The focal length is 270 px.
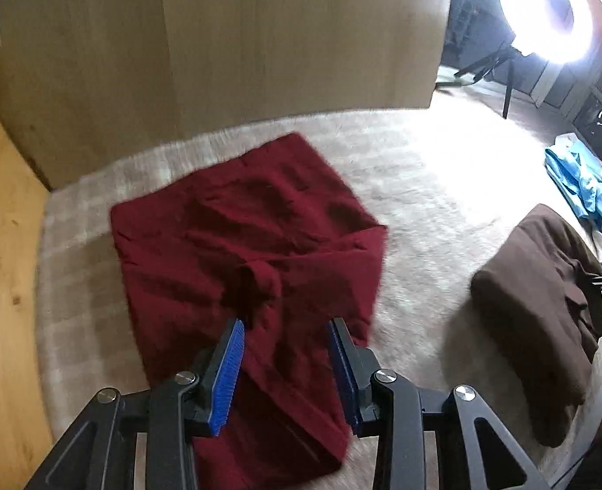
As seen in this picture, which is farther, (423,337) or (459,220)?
(459,220)

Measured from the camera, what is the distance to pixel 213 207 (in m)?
0.22

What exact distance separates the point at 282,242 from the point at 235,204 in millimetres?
54

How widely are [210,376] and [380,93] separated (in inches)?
14.06

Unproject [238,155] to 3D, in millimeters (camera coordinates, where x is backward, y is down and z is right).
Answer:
(-257, -90, -61)

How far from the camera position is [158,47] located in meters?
0.16

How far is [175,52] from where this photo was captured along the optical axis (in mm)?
173

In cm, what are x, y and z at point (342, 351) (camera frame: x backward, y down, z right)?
(-9.5, 4.0, 1.6)

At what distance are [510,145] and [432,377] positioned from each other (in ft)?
1.67

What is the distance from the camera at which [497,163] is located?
0.37 m

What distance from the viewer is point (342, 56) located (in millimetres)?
242

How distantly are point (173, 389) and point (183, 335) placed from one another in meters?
0.10

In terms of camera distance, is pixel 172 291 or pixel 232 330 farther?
pixel 172 291

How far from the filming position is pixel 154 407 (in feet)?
0.19

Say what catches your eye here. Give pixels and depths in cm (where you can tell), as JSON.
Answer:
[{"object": "checked carpet", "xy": [422, 202], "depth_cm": 28.1}, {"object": "dark red garment", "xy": [246, 273]}]

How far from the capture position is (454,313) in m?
0.22

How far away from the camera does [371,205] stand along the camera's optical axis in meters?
0.26

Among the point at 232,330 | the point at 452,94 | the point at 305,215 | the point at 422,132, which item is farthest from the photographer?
the point at 452,94
